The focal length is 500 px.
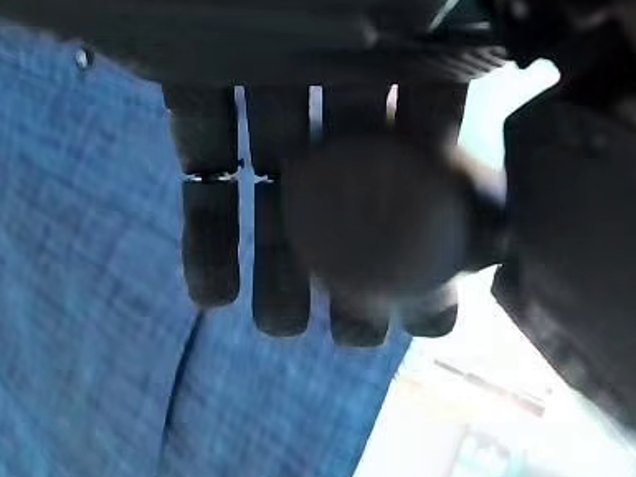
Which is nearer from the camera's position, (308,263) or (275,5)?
(275,5)

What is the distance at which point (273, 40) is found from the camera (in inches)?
2.58

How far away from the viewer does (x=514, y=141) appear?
0.067 meters

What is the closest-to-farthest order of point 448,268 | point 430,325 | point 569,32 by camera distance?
point 569,32 → point 448,268 → point 430,325

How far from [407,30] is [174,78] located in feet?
0.122

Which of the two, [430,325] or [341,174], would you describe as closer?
[341,174]

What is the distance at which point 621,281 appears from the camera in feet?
0.195

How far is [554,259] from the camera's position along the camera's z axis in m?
0.068

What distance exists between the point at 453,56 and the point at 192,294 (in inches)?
3.66

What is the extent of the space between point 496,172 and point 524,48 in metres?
0.022

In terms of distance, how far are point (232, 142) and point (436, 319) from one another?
7.1cm

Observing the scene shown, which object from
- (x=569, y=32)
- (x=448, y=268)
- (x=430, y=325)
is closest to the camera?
(x=569, y=32)

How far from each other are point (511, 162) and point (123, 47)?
0.177 feet

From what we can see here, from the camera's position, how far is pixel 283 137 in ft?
0.366

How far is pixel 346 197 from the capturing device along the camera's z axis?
0.083 m

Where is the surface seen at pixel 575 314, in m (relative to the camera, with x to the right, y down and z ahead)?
(0.036, 0.010, 0.069)

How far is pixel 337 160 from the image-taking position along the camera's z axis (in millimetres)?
84

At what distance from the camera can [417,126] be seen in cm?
11.1

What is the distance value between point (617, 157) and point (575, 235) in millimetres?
13

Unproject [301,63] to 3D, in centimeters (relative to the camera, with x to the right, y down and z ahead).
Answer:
(-0.2, -2.6, 7.4)

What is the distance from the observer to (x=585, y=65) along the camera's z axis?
57 mm

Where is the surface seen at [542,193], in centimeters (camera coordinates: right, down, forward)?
(3.0, -0.6, 6.6)
